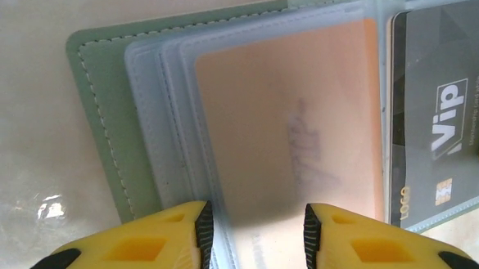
Depth to the orange credit card near 287,131, please.
[A] 98 mm
[B] 193 mm
[C] 380 mm
[D] 50 mm
-> A
how far do the fingers have to go forward to get to the grey-green card holder near 97,89
-> 6 mm
I'd like the distance from the camera to the black VIP credit card near 446,121.
[A] 221 mm
[B] 35 mm
[C] 65 mm
[D] 120 mm
-> D
For alignment with the grey-green card holder near 97,89, how should the TCP move across and up or down in its own frame?
[A] 42 mm left; 38 mm up
[B] 42 mm right; 38 mm down
[C] 42 mm left; 38 mm down
[D] 42 mm right; 38 mm up
-> A
To get the tool pointing straight at the black VIP credit card near 446,121, which way do I go and by how much?
[A] 70 mm right; 12 mm up
[B] 70 mm left; 12 mm up
-> A
Please report the left/right offset of the orange credit card near 287,131 from the gripper.
-> 9 mm right
Gripper frame: the orange credit card near 287,131's up/down offset from the tool axis?
[A] 20 mm down
[B] 20 mm up
-> B
